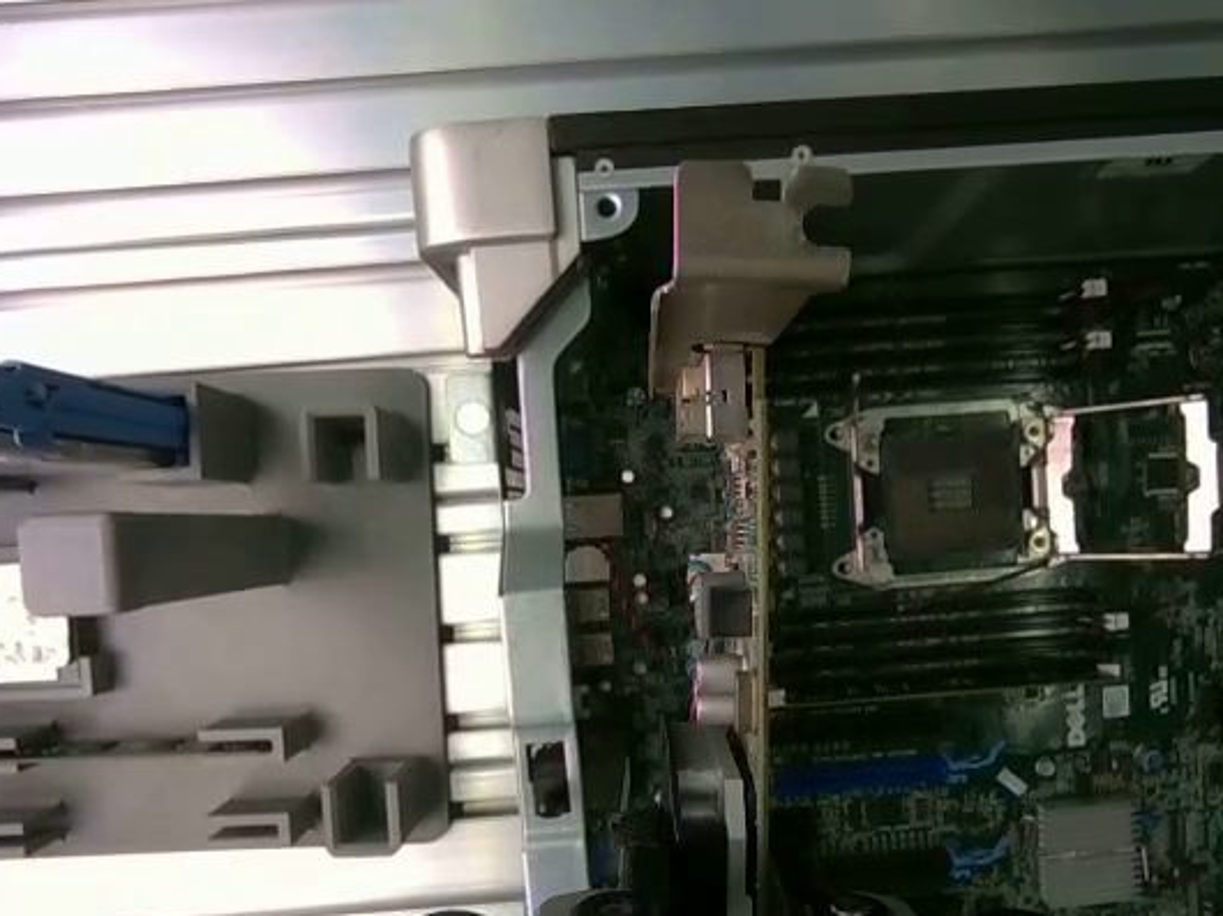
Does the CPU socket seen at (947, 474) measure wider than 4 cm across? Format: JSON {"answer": true}
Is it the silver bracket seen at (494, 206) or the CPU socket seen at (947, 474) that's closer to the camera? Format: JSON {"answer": "silver bracket"}
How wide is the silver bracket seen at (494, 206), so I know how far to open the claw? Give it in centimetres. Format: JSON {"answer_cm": 4.2}
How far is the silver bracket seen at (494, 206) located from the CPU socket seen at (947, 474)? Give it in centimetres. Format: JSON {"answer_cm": 22.7}
